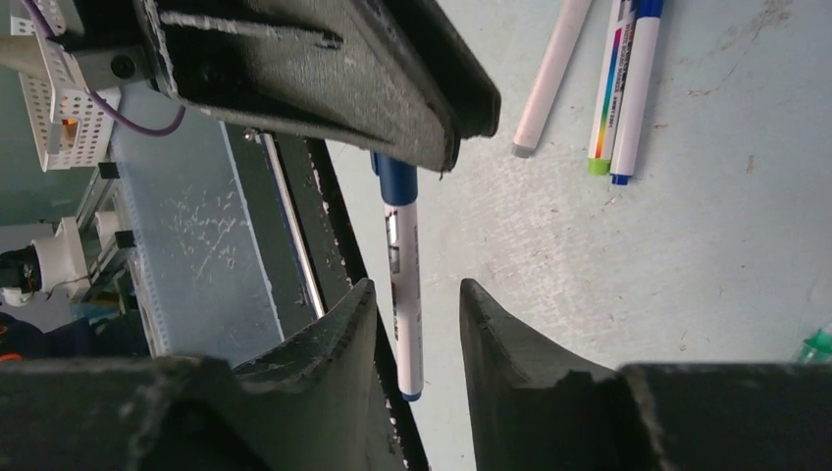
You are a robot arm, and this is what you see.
<question>A speaker who always confuses left and right asks for 'the left one' of the dark blue cap at column 396, row 174 and the green cap at column 598, row 166 in this picture. Which do they actually want, the green cap at column 598, row 166 or the dark blue cap at column 396, row 174?</question>
<answer>The green cap.</answer>
<question>Between the green cap at column 598, row 166 and the dark blue cap at column 396, row 174, which would min() with key set to pixel x return, the dark blue cap at column 396, row 174 or the green cap at column 598, row 166?</question>
<answer>The dark blue cap.</answer>
<question>If the rule is 'grab the dark blue cap at column 396, row 174 unless it is farther from the camera than the green cap at column 598, row 166', should the dark blue cap at column 396, row 174 be grabbed?</question>
<answer>Yes.</answer>
